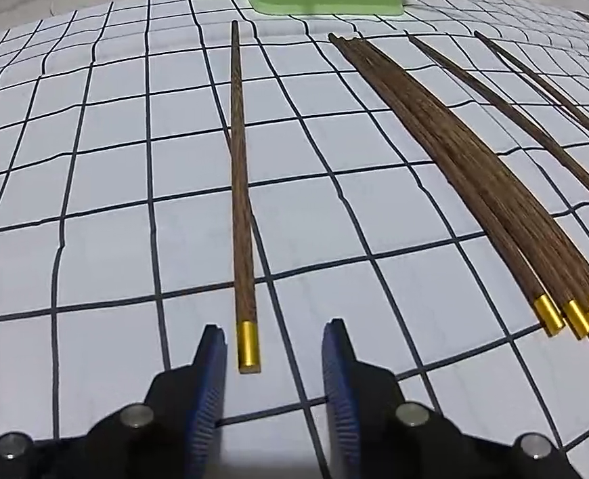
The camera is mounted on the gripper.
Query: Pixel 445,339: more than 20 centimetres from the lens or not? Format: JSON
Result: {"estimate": false}
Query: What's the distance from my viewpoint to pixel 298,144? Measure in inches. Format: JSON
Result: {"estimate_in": 7.9}
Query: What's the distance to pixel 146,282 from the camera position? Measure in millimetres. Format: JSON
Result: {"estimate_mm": 144}
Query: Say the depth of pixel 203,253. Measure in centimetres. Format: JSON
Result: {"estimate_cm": 15.5}
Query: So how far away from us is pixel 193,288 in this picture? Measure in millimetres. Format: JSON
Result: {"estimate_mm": 145}
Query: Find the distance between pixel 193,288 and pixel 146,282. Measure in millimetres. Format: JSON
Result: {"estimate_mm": 18}
